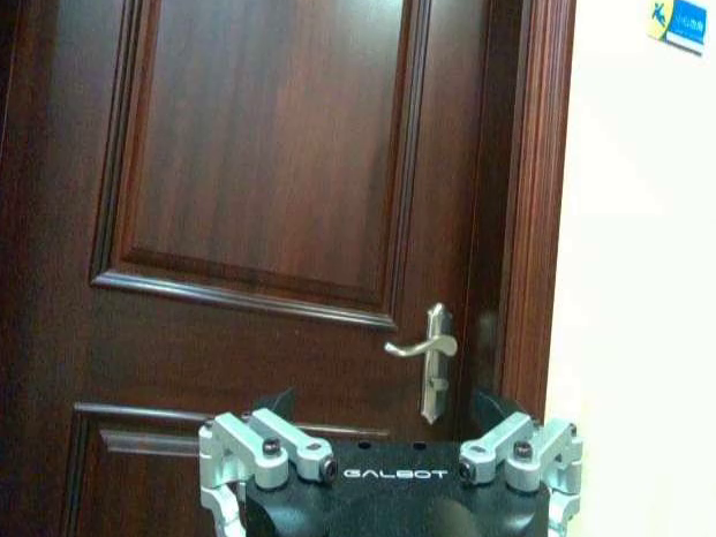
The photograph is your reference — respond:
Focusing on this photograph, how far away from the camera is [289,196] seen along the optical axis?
0.56 m

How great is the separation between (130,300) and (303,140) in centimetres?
29.1

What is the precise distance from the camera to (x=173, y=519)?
1.663ft

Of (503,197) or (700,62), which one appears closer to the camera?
(503,197)

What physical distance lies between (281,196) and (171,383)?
0.25 metres

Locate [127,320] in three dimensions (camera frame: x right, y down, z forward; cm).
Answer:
(-30.8, 5.3, 50.5)

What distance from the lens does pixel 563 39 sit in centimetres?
54.1

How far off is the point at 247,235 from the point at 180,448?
0.777 feet

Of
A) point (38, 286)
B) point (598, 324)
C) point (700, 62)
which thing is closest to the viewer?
point (38, 286)

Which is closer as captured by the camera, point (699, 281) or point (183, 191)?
point (183, 191)

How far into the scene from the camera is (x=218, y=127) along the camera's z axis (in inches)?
21.31

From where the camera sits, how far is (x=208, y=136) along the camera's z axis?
53.8 cm

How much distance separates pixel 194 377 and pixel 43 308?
7.71 inches

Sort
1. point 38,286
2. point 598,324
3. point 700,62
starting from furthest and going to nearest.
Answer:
1. point 700,62
2. point 598,324
3. point 38,286

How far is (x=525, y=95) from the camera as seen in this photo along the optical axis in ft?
1.77

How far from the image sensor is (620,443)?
21.91 inches

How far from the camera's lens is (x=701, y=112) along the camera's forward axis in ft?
2.01

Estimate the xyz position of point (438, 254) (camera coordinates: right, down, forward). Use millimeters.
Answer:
(131, -18, 603)

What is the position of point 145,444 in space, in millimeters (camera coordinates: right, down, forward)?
(-284, 177, 503)

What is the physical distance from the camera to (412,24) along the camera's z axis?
61.1cm

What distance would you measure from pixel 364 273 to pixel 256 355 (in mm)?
183

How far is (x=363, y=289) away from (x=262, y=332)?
15.7cm
